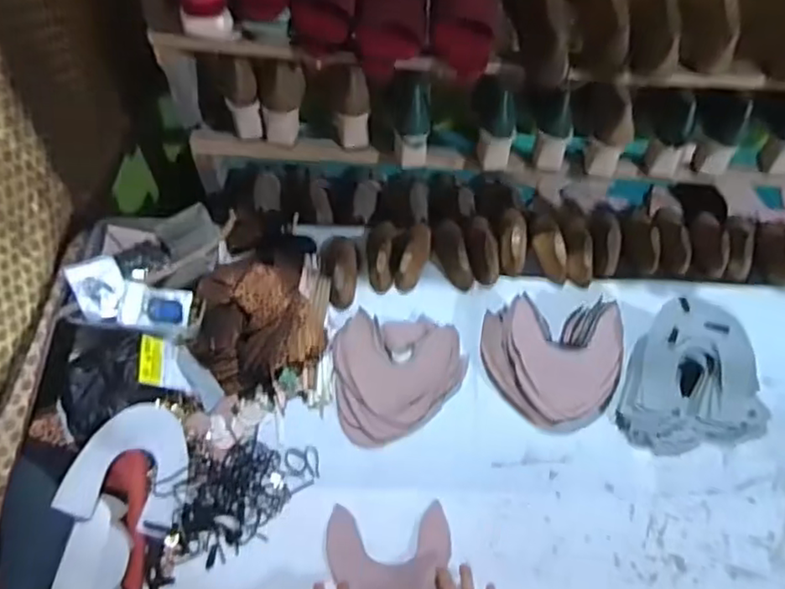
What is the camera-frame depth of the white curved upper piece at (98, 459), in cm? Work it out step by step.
Edge pixels: (127, 408), (89, 519)
Actual size across the line of sight: about 15.7 cm
Apparent size = sqrt((127 - 89)^2 + (519 - 408)^2) = 117 px
Focal length: about 620 px
Depth = focal length * actual size / apparent size = 620 * 15.7 / 117 = 83.2 cm
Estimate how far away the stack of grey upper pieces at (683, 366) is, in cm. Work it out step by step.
Edge pixels: (678, 296), (678, 454)
Actual size across the line of sight: about 22.9 cm
Apparent size = 454 - 296 = 158 px
Depth = focal length * actual size / apparent size = 620 * 22.9 / 158 = 89.9 cm
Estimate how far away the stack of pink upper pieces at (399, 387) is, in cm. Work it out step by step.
Edge pixels: (363, 310), (363, 448)
Actual size across the line of sight: about 20.9 cm
Apparent size = 448 - 310 = 138 px
Depth = focal length * actual size / apparent size = 620 * 20.9 / 138 = 93.9 cm
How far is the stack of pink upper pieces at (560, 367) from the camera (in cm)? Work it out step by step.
Edge pixels: (480, 355), (624, 355)
Actual size across the line of sight: about 21.6 cm
Apparent size = 624 - 480 = 144 px
Depth = focal length * actual size / apparent size = 620 * 21.6 / 144 = 93.0 cm
